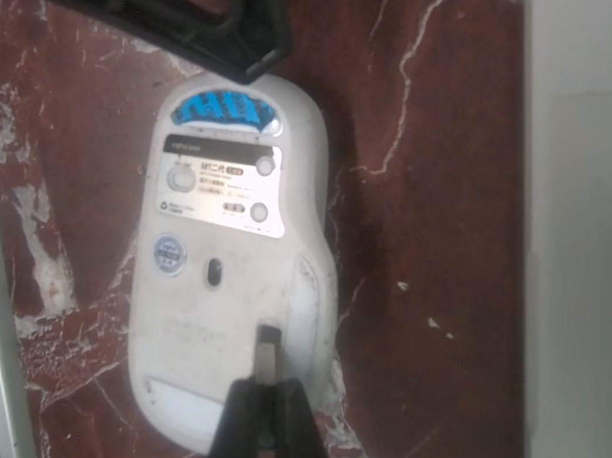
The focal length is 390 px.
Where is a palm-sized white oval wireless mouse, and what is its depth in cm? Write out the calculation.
Location: (234, 261)
Opposite edges: (135, 258), (335, 270)
Apparent size = √((335 - 135)² + (270 - 258)²) = 200 px
Physical size ≈ 6.0 cm
Distance from the camera = focal length × physical size / apparent size = 390 × 6.0 / 200 = 11.7 cm
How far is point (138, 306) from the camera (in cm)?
11.9
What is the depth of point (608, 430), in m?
0.117
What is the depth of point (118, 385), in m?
0.162
